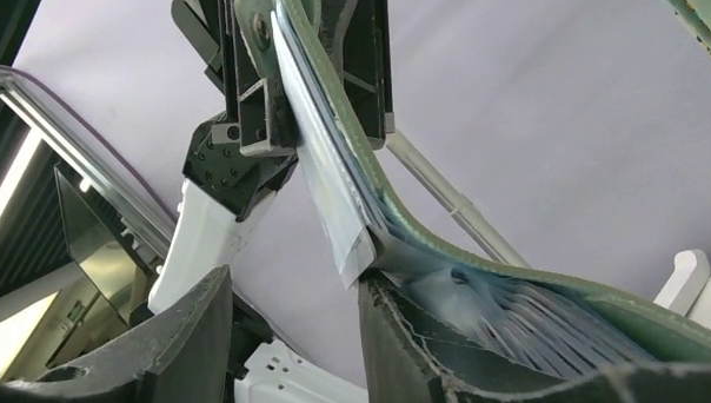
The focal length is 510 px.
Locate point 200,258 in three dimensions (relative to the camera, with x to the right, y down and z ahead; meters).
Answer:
(-0.127, 0.047, 0.406)

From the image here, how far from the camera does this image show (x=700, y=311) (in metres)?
0.577

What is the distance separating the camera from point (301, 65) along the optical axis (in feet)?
0.412

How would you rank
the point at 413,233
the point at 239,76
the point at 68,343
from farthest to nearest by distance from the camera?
1. the point at 68,343
2. the point at 239,76
3. the point at 413,233

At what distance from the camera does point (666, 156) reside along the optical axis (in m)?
0.627

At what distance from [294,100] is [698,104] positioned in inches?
24.45

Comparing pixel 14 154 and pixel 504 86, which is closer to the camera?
pixel 504 86

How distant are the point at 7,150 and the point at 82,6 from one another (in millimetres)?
2647

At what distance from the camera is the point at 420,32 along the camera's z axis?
0.651 meters

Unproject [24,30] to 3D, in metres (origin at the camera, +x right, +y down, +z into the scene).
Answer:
(-1.547, -0.804, 2.232)

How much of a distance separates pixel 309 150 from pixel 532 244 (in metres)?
0.611

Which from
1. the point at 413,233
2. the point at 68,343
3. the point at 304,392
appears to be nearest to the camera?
the point at 413,233

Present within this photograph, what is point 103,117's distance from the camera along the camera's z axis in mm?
784

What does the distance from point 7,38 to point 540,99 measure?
2.460 meters

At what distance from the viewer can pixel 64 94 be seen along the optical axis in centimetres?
78.9

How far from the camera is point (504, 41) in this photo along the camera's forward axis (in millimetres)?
633

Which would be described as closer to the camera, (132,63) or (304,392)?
(304,392)

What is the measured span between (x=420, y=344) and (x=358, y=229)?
4.2 cm

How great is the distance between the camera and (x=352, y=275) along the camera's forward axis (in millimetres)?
136

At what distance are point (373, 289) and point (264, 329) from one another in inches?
16.02

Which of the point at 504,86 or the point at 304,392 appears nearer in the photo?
the point at 304,392

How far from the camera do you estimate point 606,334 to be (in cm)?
11.8

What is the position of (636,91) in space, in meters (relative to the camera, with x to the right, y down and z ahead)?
(0.316, -0.124, 0.617)
